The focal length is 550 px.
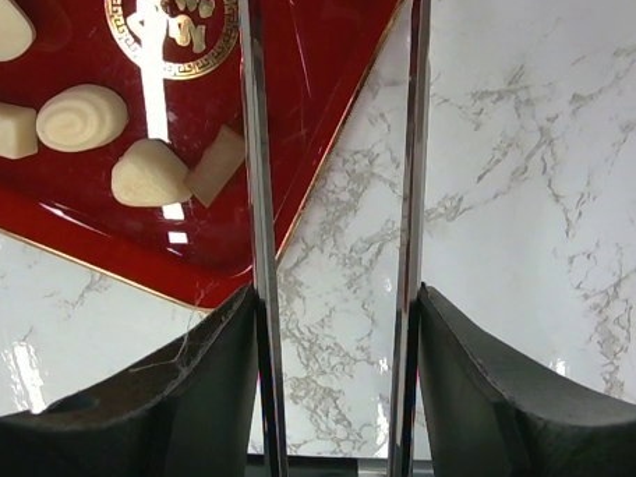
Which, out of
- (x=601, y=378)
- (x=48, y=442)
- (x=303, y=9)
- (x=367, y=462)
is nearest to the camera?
(x=48, y=442)

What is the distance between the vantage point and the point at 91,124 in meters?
0.230

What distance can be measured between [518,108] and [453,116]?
0.028m

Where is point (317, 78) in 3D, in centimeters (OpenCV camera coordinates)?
(0.0, -6.8, 22.9)

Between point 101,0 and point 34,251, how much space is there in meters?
0.128

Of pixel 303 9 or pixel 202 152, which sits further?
pixel 202 152

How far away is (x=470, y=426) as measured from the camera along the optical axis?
0.275ft

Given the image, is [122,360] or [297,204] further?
[122,360]

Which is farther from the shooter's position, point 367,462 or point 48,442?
point 367,462

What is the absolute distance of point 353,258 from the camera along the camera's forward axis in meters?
0.267

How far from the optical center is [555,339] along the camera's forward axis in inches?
11.04

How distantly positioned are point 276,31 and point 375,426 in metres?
0.218

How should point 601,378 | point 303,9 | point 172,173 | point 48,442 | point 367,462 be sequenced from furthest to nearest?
point 367,462
point 601,378
point 172,173
point 303,9
point 48,442

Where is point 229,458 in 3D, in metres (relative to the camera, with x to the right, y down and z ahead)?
(-0.017, 0.043, 0.108)

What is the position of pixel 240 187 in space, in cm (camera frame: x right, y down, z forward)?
(-3.5, -2.4, 25.2)

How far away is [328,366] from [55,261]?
5.88 inches

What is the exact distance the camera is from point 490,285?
10.58 inches

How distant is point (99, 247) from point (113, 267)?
0.012 metres

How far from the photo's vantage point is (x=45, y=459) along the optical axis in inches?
1.90

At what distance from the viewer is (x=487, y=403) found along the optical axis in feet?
0.243

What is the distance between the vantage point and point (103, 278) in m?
0.280

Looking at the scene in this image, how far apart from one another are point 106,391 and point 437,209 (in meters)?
0.195

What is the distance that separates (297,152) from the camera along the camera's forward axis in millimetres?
241
